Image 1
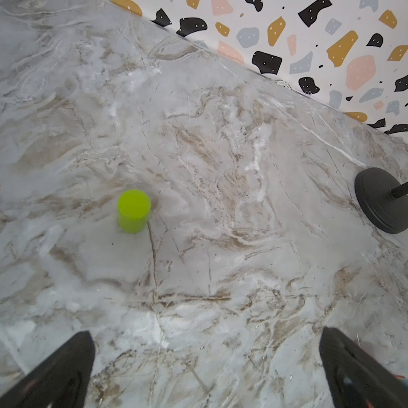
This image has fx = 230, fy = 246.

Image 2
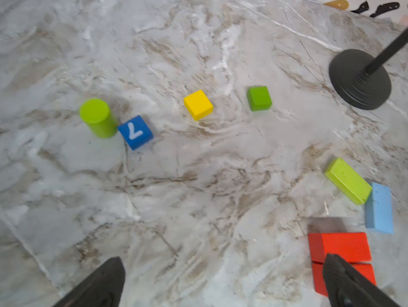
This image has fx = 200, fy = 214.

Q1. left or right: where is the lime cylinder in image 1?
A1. left

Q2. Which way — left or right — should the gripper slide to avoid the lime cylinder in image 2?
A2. right

